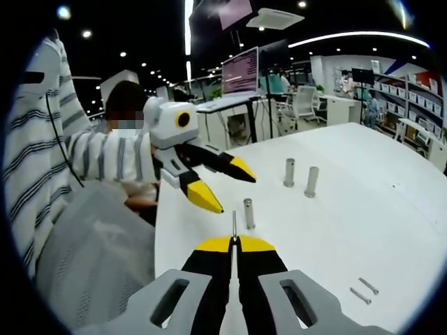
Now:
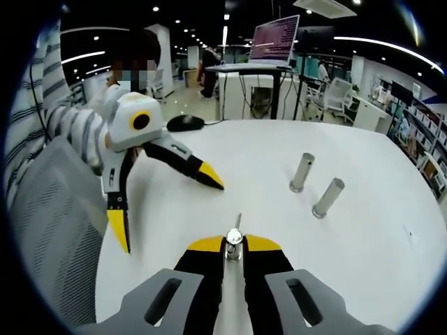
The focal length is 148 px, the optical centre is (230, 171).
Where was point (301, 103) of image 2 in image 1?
[274, 120]
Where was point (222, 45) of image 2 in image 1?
[187, 81]
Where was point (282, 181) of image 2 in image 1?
[277, 183]
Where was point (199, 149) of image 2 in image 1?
[209, 178]
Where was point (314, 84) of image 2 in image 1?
[281, 97]
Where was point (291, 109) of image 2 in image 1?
[268, 129]
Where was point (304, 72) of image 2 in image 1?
[270, 90]
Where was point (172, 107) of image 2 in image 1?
hidden
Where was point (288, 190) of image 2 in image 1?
[283, 187]
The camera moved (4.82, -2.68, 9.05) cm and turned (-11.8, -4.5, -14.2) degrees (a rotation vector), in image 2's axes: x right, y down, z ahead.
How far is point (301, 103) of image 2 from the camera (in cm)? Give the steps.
Same point in image 1: (274, 120)
Lens distortion: too large to triangulate
Depth by eye ≈ 172.4 cm
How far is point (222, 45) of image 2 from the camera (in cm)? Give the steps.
Same point in image 1: (187, 81)
Lens distortion: too large to triangulate
Depth by eye ≈ 391.5 cm
